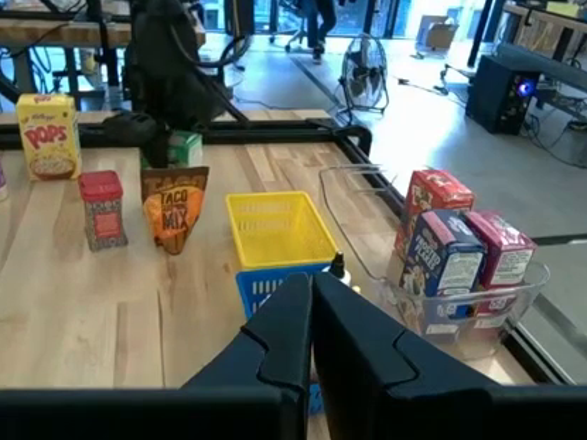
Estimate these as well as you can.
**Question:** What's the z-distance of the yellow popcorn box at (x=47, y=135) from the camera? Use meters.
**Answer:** About 0.660 m

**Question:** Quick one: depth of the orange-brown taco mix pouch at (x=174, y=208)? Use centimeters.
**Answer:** About 55.4 cm

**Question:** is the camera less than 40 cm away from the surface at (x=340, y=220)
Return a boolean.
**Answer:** False

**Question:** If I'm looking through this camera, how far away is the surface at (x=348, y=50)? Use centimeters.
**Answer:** About 351.3 cm

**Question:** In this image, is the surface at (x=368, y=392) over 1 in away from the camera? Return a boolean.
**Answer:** True

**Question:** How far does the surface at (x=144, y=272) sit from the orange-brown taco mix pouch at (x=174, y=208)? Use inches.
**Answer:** About 3.3 in

